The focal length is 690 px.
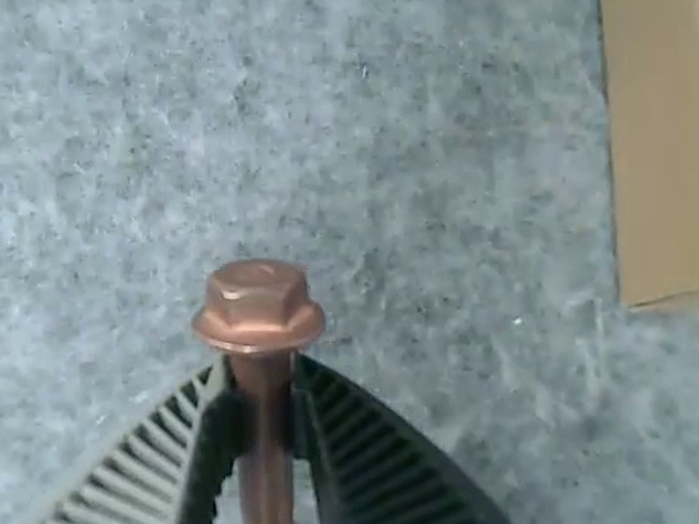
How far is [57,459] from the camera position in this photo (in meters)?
0.15

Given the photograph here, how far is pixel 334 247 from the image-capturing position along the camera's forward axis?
165mm

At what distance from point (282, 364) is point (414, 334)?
6.1 cm

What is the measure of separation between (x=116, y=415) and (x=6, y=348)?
0.098 ft

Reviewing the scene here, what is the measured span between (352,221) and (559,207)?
5.1 cm

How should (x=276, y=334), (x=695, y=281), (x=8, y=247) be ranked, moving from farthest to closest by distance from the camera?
(x=8, y=247), (x=695, y=281), (x=276, y=334)

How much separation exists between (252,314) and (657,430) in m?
0.11

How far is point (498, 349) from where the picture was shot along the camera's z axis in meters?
0.16

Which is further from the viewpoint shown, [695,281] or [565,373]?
[565,373]

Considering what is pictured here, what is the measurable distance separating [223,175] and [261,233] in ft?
0.06

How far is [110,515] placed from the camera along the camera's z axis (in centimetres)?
8.2

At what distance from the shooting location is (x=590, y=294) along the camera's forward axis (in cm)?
16.7

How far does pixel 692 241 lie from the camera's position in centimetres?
14.0

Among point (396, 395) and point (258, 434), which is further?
point (396, 395)

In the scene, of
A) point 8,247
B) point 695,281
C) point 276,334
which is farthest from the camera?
point 8,247

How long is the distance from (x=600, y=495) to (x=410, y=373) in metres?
0.05

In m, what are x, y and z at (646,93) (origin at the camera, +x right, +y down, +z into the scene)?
(0.066, -0.037, 0.158)

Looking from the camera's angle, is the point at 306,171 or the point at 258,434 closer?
the point at 258,434

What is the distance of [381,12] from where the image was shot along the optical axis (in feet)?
0.59

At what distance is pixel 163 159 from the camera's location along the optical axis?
0.17 meters

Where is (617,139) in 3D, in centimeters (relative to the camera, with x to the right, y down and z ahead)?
(6.4, -2.9, 17.1)

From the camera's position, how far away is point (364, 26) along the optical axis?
179mm

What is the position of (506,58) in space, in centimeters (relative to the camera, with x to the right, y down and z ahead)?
(4.0, -5.1, 18.0)
